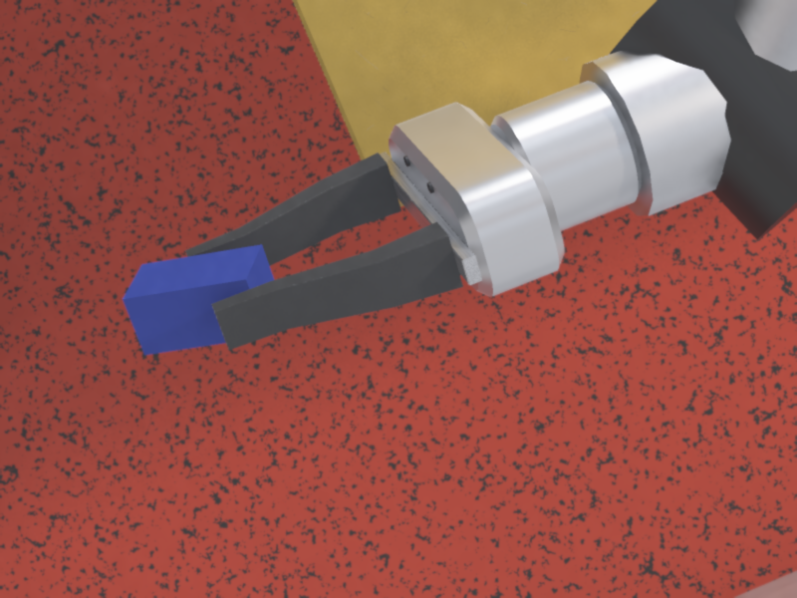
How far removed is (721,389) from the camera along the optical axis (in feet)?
5.512

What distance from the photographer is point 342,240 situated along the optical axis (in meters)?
1.718

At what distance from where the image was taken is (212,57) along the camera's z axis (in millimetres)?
1748

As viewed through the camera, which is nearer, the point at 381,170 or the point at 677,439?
the point at 381,170

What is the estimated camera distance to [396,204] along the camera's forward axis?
2.677 feet

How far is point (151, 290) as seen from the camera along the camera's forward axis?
2.479 feet

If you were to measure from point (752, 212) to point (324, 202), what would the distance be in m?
0.188

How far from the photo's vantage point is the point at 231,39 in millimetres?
1749

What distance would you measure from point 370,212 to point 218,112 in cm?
95.2

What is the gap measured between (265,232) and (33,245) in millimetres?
986

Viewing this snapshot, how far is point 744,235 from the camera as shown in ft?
5.567

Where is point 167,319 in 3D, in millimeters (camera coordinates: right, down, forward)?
(-97, 9, 757)

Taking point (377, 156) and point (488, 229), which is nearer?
point (488, 229)

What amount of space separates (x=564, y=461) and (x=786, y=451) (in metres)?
0.205

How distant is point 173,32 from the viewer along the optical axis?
175.4 cm

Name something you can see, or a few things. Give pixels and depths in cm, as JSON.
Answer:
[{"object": "block", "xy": [189, 295], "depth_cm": 74.9}]

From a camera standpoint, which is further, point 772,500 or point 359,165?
point 772,500

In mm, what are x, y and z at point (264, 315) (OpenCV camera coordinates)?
(-55, 7, 739)
